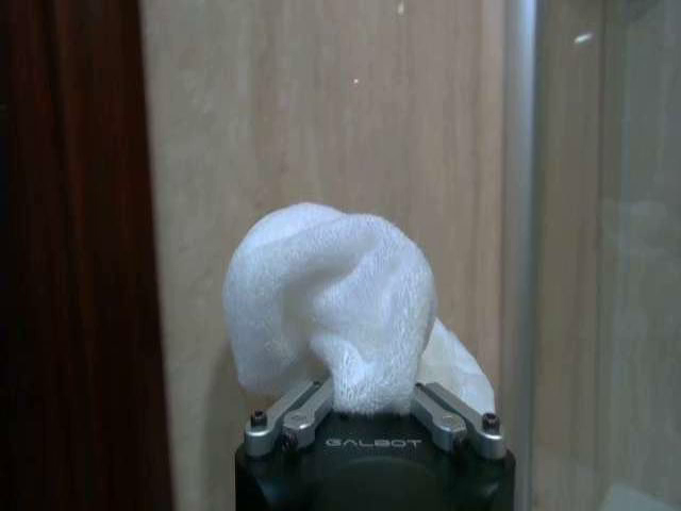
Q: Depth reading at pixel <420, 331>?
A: Somewhere near 6.6 inches.
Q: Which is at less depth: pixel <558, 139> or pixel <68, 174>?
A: Pixel <68, 174>, it seems.
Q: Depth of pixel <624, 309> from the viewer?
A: I'd say 18.2 inches.
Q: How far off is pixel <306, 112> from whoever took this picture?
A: 12.1 inches from the camera.
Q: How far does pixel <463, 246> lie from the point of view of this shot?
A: It's 18.8 inches away.
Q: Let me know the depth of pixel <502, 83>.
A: Pixel <502, 83> sits about 20.5 inches away.
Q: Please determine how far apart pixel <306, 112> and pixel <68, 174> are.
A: approx 7.0 inches
